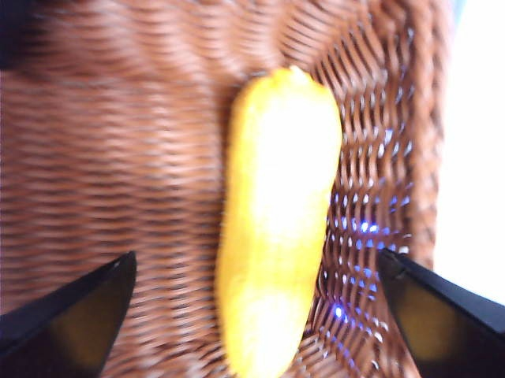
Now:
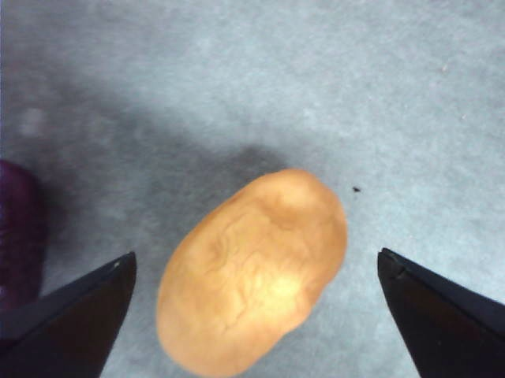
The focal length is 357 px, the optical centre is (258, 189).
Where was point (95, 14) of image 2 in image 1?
out of view
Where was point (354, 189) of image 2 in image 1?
out of view
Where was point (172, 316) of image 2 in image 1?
out of view
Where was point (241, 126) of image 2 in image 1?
out of view
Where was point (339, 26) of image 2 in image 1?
out of view
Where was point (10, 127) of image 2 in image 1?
out of view
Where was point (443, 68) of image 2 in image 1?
out of view
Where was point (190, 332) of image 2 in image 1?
out of view
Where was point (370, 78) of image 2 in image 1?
out of view
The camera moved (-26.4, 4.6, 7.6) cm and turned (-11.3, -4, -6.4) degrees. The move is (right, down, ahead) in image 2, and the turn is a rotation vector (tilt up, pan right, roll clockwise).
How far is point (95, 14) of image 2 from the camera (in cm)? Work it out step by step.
Same point in image 1: out of view, so can't triangulate
Estimated depth ≈ 18.4 cm
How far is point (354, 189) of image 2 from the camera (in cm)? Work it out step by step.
Same point in image 1: out of view, so can't triangulate
Estimated depth ≈ 18.5 cm
